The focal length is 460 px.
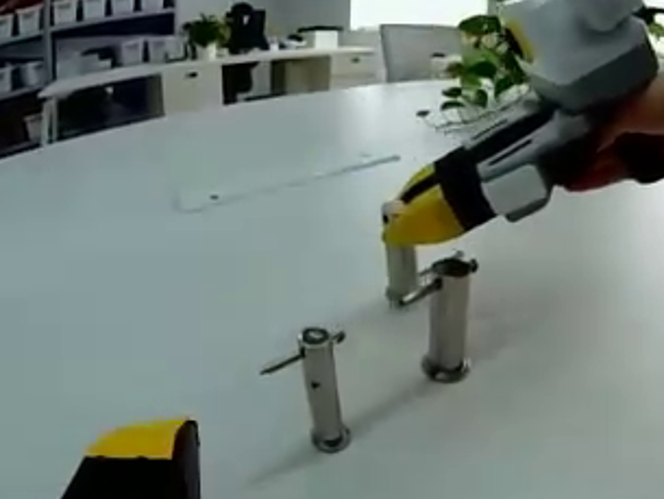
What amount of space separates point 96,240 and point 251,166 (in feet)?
0.802

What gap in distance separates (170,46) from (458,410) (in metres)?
5.117

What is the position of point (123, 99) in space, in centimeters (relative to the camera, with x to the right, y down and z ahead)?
(-195.5, -128.6, 371.9)

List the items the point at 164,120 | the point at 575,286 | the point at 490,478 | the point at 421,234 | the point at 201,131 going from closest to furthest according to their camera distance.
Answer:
the point at 490,478
the point at 421,234
the point at 575,286
the point at 201,131
the point at 164,120

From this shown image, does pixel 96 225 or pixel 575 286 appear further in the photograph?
pixel 96 225

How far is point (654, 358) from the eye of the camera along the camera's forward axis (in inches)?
8.77

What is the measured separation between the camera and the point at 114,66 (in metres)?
4.497

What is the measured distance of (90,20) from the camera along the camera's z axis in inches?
161.77

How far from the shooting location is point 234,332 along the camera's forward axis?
287mm

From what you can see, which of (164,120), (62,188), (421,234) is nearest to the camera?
(421,234)

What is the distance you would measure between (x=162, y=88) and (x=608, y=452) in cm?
298.0

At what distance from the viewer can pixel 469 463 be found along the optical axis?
0.610ft

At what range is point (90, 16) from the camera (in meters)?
4.103

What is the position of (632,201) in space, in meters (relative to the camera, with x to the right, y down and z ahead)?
(0.340, -0.053, 0.443)

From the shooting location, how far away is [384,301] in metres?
0.307

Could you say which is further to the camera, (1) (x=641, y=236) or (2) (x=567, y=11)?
(1) (x=641, y=236)

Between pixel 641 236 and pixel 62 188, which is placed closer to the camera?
pixel 641 236

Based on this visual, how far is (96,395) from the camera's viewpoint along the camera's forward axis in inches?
9.28

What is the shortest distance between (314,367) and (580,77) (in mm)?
178

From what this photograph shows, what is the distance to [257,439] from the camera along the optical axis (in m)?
0.209

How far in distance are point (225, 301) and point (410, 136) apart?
49.6 cm

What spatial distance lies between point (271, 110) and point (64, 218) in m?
0.597

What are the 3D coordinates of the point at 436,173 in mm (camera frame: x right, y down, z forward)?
(62, -46, 269)
